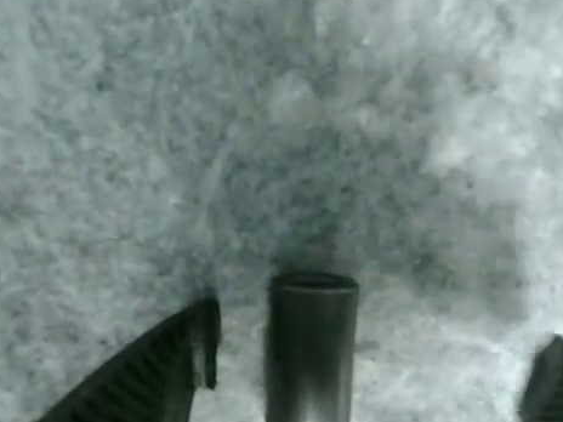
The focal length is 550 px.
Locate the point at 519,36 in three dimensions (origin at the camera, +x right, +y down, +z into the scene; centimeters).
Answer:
(5.3, -3.8, 12.4)

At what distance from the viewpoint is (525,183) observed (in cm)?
12.9

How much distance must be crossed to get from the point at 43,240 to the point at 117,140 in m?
0.027

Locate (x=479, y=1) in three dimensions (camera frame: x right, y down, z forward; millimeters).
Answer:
(43, -45, 122)

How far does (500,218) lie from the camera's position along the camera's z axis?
0.130 meters

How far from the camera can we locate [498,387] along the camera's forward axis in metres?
0.137

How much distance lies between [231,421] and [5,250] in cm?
6.5

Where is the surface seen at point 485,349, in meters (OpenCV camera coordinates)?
(0.049, 0.034, 0.135)

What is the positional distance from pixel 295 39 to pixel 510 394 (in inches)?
3.93

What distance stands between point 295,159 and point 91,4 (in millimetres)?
53

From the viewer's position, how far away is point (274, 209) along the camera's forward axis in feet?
0.403

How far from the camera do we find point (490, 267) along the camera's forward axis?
0.131 m

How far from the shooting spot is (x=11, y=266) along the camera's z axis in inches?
4.59

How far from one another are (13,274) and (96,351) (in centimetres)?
2.5

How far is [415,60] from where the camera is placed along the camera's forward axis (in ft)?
0.400

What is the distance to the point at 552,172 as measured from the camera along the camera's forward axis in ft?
0.426

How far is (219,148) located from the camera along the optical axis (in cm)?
11.9
